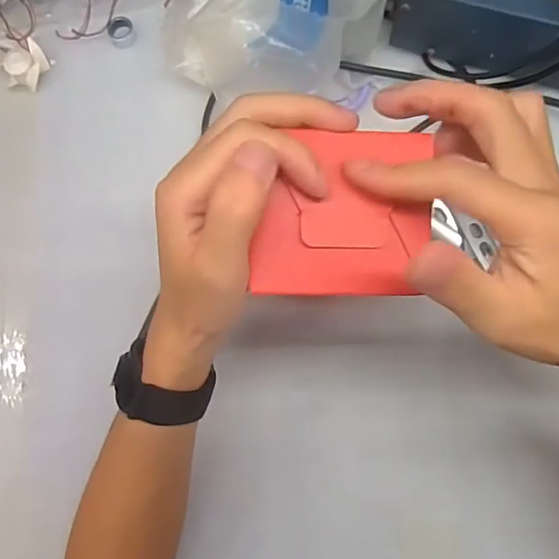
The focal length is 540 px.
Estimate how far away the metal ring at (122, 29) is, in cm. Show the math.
Edges: (120, 15), (120, 47)
Real span ≈ 2.7 cm
Span in the image = 47 − 15 = 32 px
Depth = focal length × real span / span in the image = 540 × 2.7 / 32 = 45.6 cm
